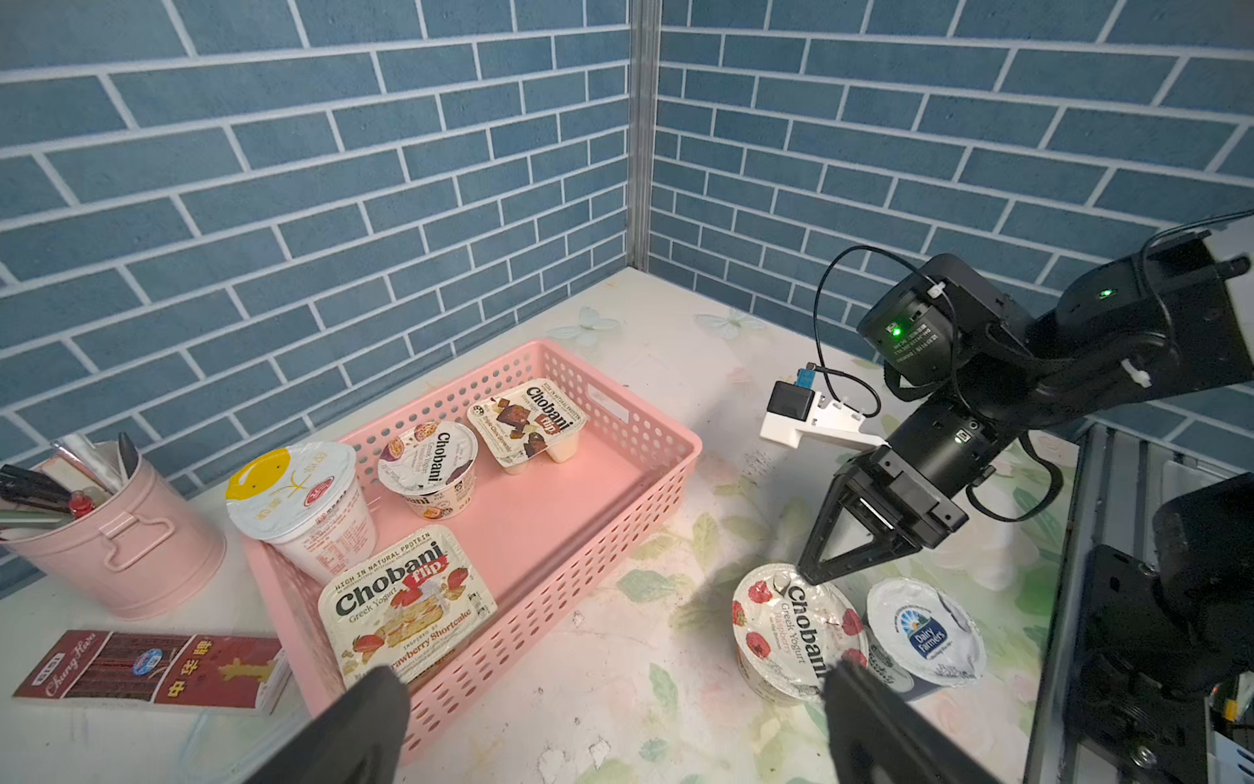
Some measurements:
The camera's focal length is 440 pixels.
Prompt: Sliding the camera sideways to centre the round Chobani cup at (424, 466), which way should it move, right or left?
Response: left

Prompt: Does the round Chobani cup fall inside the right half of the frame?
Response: no

